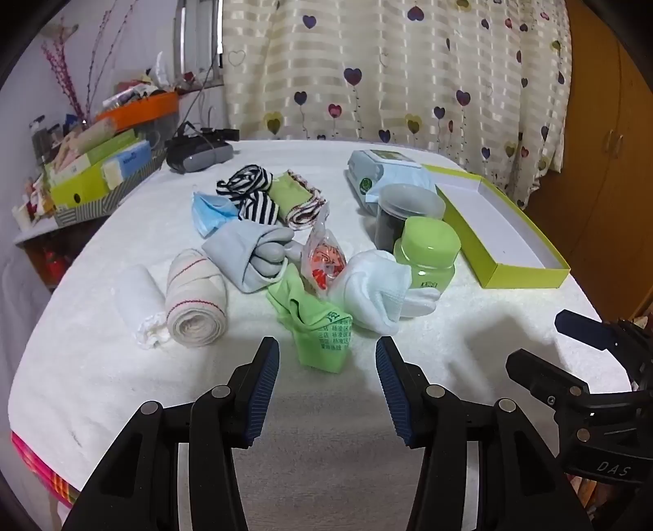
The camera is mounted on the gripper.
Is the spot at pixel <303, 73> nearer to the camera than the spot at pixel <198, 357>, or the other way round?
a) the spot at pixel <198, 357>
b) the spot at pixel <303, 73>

a

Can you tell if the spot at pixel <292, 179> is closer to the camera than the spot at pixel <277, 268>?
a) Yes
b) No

b

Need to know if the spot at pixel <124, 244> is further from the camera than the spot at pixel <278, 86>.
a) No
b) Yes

a

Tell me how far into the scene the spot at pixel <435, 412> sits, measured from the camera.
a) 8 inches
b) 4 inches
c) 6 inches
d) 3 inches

d

